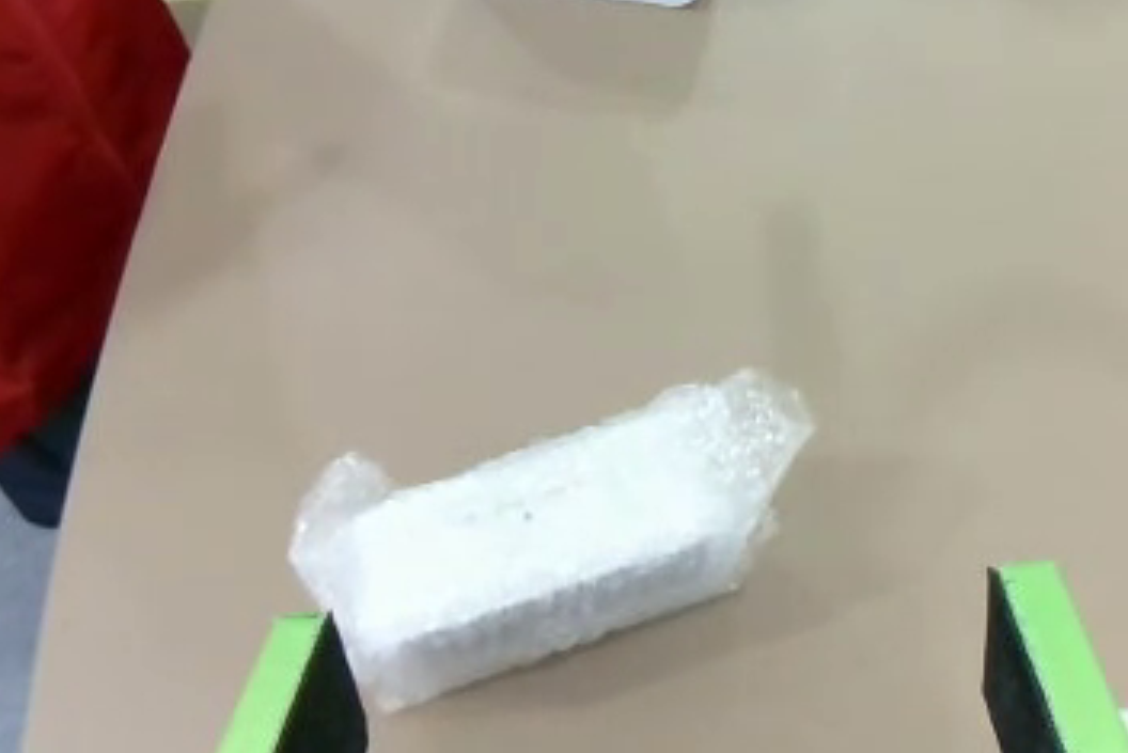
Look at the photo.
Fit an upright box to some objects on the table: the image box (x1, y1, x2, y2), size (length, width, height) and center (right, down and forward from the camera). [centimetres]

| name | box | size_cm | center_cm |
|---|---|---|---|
| bubble wrapped white box | [292, 372, 814, 708] | [17.7, 7.5, 8.4] | [0.1, 6.1, 42.4] |

